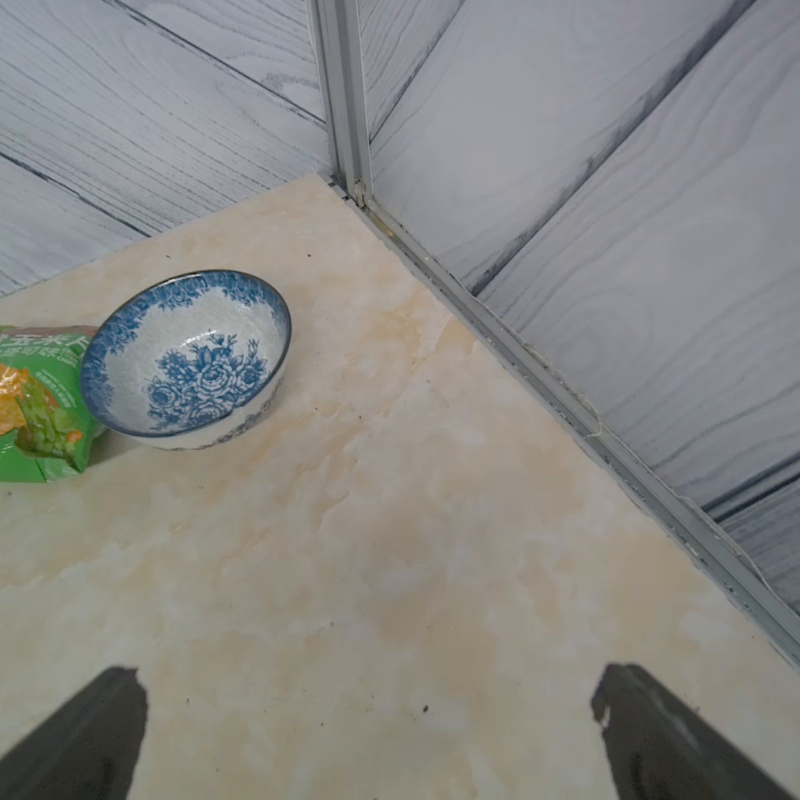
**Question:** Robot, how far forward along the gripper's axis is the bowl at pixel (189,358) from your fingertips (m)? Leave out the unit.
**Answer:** 0.227

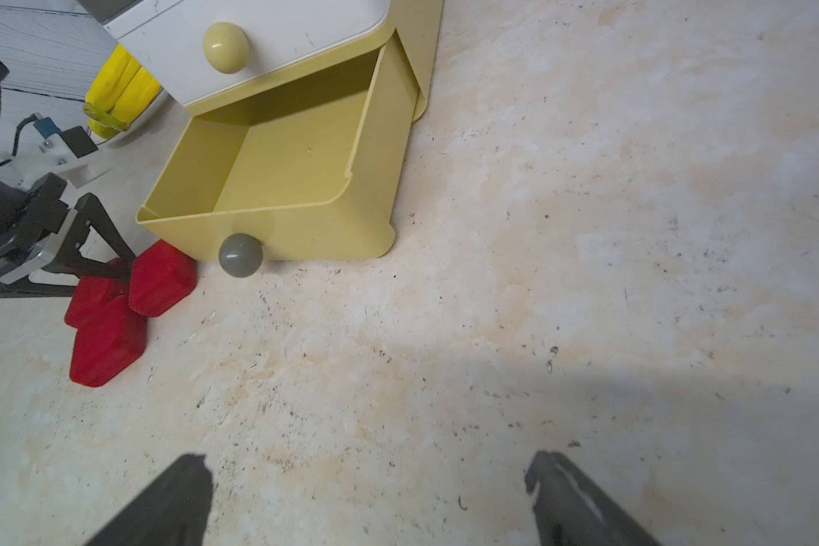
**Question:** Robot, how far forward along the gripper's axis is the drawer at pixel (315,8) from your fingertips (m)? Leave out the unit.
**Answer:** 0.207

